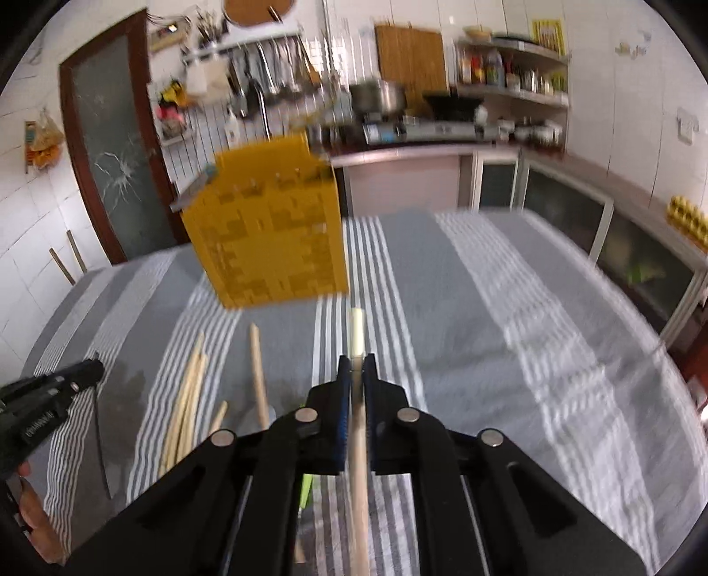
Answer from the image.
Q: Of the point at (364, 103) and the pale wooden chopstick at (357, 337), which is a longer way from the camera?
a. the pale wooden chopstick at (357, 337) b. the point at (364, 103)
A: b
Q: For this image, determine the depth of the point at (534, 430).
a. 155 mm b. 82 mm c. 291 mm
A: a
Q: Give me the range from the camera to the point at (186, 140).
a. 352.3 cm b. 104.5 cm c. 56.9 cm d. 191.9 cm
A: b
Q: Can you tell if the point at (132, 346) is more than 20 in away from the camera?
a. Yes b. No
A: b
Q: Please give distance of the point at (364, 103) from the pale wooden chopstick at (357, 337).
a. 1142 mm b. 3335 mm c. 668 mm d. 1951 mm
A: a
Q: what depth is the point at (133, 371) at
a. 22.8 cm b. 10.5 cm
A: a
